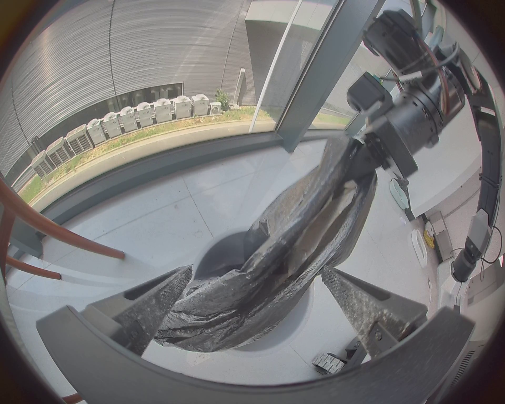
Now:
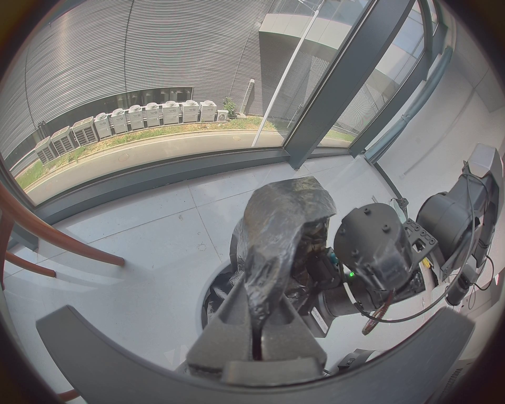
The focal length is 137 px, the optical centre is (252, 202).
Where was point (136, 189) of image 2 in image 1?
[132, 183]
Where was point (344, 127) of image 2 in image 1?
[340, 111]
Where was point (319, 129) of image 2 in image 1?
[309, 110]
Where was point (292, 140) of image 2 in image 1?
[284, 124]
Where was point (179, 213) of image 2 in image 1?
[175, 202]
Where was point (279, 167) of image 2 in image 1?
[273, 151]
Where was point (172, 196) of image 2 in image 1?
[167, 187]
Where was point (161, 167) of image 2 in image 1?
[154, 160]
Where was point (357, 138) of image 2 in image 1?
[352, 120]
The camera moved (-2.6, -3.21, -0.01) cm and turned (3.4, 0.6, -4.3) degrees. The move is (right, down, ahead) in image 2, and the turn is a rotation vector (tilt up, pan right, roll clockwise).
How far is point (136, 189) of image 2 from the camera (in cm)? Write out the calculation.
Same point in image 1: (132, 183)
Lens distortion: too large to triangulate
Depth by eye ~ 42.6 cm
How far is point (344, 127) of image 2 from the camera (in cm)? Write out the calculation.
Same point in image 1: (340, 111)
Lens distortion: too large to triangulate
Depth by eye ~ 111.2 cm
